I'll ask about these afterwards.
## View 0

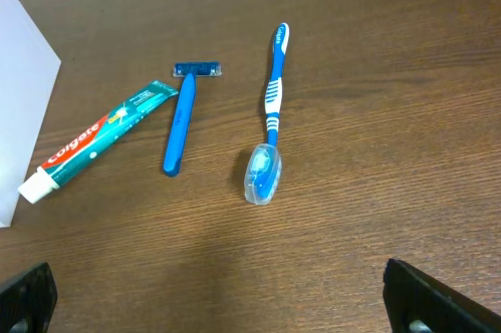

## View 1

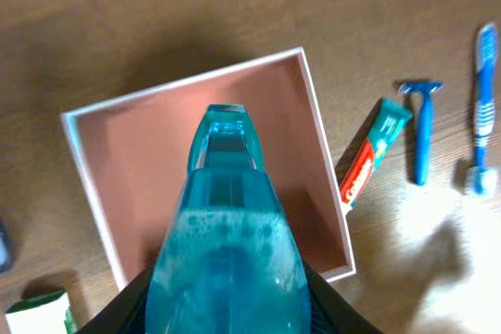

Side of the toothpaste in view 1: right.
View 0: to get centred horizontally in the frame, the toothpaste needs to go right.
